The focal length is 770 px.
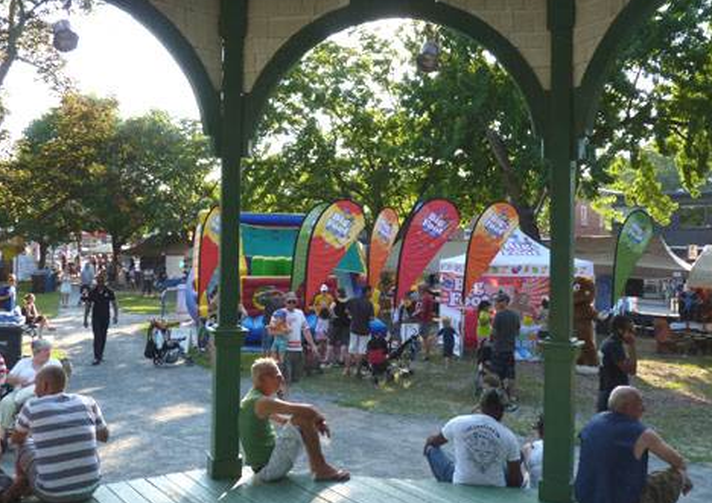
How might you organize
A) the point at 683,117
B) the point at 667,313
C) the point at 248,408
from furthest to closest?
the point at 667,313, the point at 683,117, the point at 248,408

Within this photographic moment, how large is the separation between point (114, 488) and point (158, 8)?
341cm

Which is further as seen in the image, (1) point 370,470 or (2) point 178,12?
(1) point 370,470

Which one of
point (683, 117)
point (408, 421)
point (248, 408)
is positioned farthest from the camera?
point (683, 117)

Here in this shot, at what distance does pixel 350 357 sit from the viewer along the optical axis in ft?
45.6

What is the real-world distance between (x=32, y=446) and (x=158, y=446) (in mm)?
3843

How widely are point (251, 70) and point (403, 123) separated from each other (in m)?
18.8

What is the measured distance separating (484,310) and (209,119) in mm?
8952

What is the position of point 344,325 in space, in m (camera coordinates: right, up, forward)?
(-0.22, -1.43, 14.83)

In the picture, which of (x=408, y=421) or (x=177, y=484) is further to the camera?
(x=408, y=421)

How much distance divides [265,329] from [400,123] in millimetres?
12467

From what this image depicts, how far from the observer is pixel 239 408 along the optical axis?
5880mm

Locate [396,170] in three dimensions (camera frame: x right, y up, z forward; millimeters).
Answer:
(1374, 2744, 26226)

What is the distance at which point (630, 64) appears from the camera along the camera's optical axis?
17.7m

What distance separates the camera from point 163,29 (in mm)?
5637

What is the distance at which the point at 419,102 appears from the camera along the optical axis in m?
20.0

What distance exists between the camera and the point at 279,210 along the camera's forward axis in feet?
84.2

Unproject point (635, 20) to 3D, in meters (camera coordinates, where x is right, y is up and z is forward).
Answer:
(1.88, 1.56, 5.17)

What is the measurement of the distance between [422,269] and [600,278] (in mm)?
14423

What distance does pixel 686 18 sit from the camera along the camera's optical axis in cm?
1666

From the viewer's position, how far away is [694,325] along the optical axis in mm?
21171

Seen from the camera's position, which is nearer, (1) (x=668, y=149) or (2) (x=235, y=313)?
(2) (x=235, y=313)

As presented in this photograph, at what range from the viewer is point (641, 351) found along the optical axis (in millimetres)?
19735
